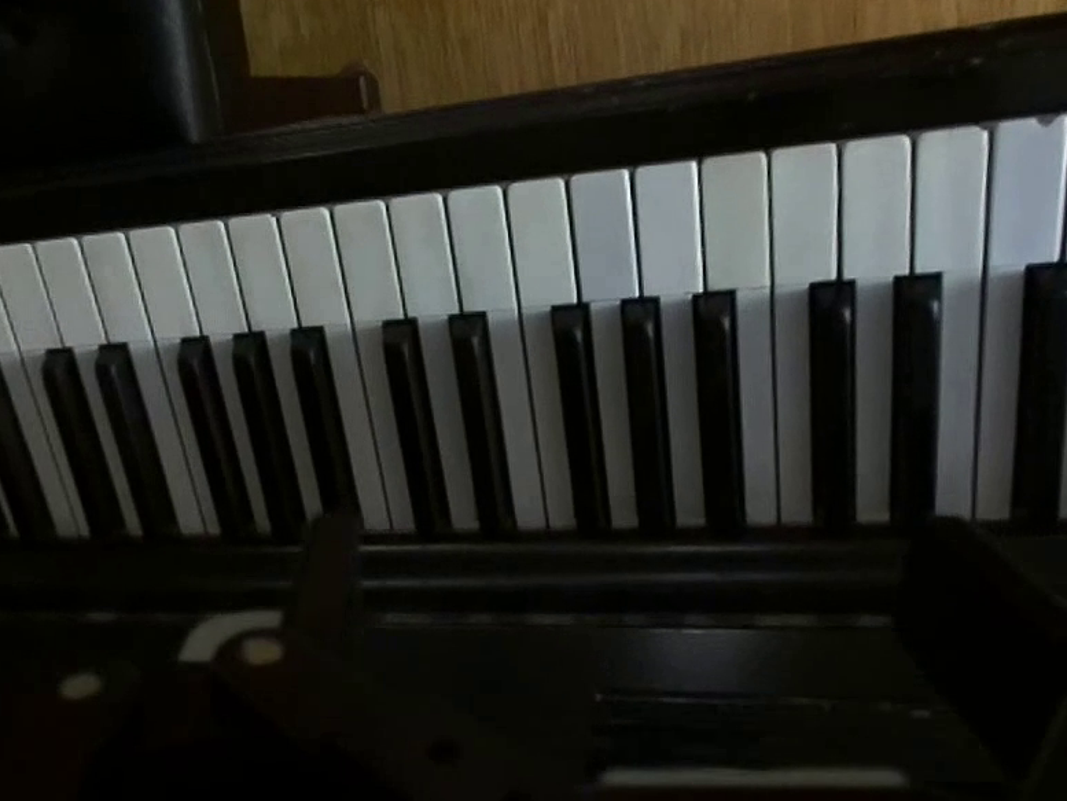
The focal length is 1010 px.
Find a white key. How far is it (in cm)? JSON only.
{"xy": [878, 157], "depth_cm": 34.1}
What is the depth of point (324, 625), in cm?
12.6
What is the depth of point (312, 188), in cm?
41.2
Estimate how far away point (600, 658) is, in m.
0.40
